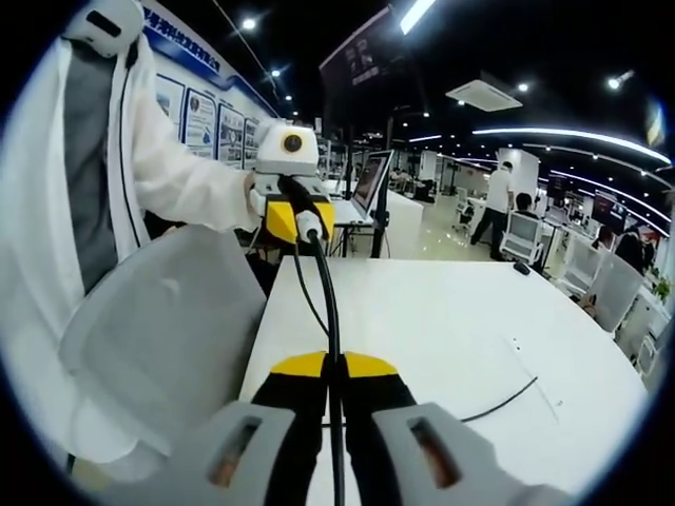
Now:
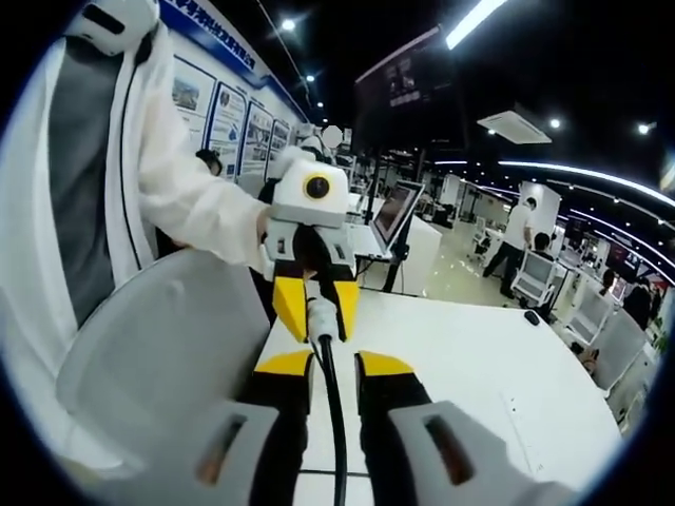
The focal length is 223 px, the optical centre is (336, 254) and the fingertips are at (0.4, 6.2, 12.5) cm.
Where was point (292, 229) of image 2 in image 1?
[275, 178]
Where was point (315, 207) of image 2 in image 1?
[292, 159]
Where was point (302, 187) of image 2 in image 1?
[280, 144]
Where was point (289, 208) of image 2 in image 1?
[271, 162]
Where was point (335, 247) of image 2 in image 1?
[312, 187]
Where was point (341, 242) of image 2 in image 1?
[316, 184]
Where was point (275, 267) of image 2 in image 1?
[266, 199]
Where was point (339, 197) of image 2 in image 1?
[311, 150]
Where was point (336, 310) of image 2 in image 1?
[319, 218]
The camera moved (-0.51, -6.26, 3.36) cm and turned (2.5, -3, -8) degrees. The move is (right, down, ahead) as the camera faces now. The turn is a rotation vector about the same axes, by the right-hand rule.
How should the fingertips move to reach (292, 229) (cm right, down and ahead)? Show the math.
Match in image 1: (275, 178)
Lens distortion: too large to triangulate
Depth ≈ 21.9 cm
Right of the camera = (x − centre x) × depth ÷ focal length = (292 − 336) × 21.9 ÷ 223 = -4.3 cm
Down from the camera = (y − centre y) × depth ÷ focal length = (229 − 254) × 21.9 ÷ 223 = -2.5 cm
Offset = (right, down, depth) − fingertips = (-4.3, -2.5, 21.9) − (0.4, 6.2, 12.5) = (-4.7, -8.7, 9.4) cm
Between the fingers? no
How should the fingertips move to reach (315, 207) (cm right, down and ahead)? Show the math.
Match in image 1: (292, 159)
Lens distortion: too large to triangulate
Depth ≈ 21.9 cm
Right of the camera = (x − centre x) × depth ÷ focal length = (315 − 336) × 21.9 ÷ 223 = -2.1 cm
Down from the camera = (y − centre y) × depth ÷ focal length = (207 − 254) × 21.9 ÷ 223 = -4.6 cm
Offset = (right, down, depth) − fingertips = (-2.1, -4.6, 21.9) − (0.4, 6.2, 12.5) = (-2.5, -10.8, 9.4) cm
Between the fingers? no
